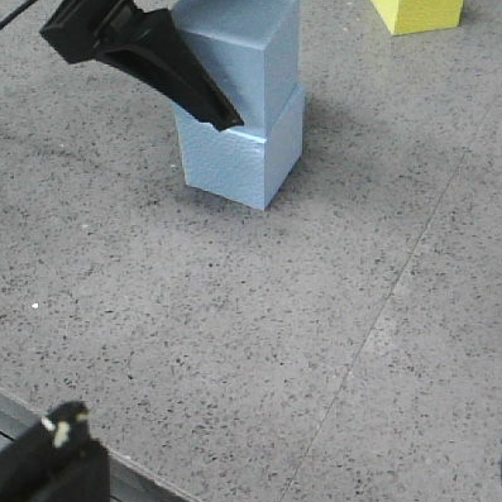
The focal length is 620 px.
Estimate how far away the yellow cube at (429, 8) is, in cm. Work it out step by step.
Physical size ≈ 7.0 cm
Opposite edges: (377, 8), (460, 8)
Size in the image = 460 - 377 = 83 px
Depth = focal length * physical size / size in the image = 620 * 7.0 / 83 = 52.3 cm
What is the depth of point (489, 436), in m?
0.32
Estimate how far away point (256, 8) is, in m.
0.34
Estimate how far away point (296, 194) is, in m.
0.42
